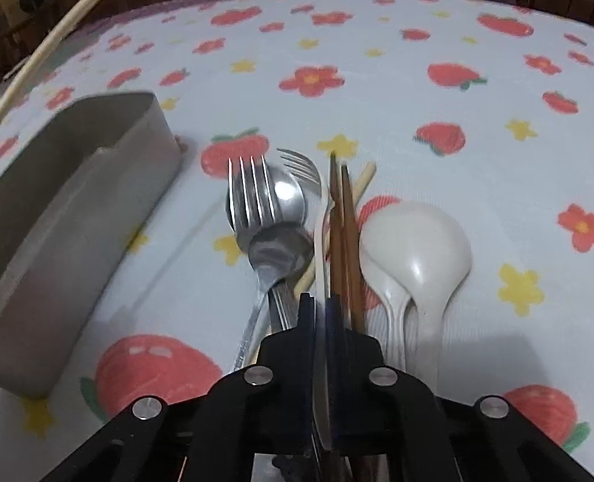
<question>which is deeper the spot at x=366, y=400 or the steel spoon at pixel x=277, y=253
1. the steel spoon at pixel x=277, y=253
2. the spot at x=366, y=400</question>
<answer>1</answer>
